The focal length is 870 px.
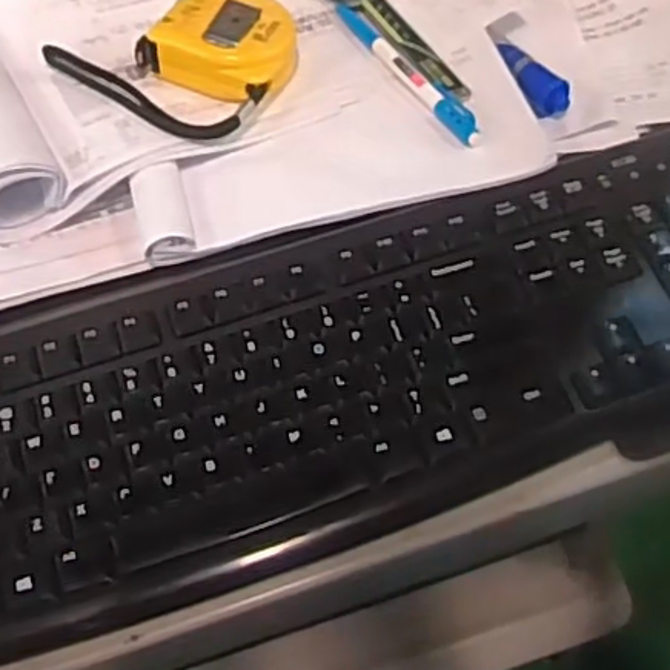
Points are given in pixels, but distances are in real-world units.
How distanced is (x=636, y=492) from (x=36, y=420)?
1.08m

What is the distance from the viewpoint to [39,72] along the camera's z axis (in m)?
0.48

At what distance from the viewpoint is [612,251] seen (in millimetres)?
420

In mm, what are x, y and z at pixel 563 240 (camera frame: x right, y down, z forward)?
(113, -46, 425)

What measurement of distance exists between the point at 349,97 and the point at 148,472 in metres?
0.23

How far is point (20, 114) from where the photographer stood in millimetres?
468

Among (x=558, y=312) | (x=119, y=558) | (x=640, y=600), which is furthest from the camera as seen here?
(x=640, y=600)

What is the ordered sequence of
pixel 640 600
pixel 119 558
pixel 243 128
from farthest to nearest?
pixel 640 600, pixel 243 128, pixel 119 558

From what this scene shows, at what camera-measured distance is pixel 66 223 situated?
1.484ft

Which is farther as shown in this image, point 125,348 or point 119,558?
point 125,348

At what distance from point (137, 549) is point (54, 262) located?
0.516 ft

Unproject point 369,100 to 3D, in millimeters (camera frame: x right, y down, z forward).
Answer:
(19, -127, 480)

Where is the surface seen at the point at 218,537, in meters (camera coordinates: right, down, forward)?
(-0.049, 0.087, 0.370)

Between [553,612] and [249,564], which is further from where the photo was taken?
[553,612]

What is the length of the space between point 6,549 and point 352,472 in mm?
149

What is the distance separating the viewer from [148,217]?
440mm

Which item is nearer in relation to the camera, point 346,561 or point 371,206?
point 346,561

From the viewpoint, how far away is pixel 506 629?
1.27 m

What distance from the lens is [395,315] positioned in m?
0.41

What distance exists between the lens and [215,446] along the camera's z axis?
0.38 m

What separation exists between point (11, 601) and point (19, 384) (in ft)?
0.33

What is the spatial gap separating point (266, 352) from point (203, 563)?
0.10 metres

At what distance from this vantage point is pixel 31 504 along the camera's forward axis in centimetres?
37.9
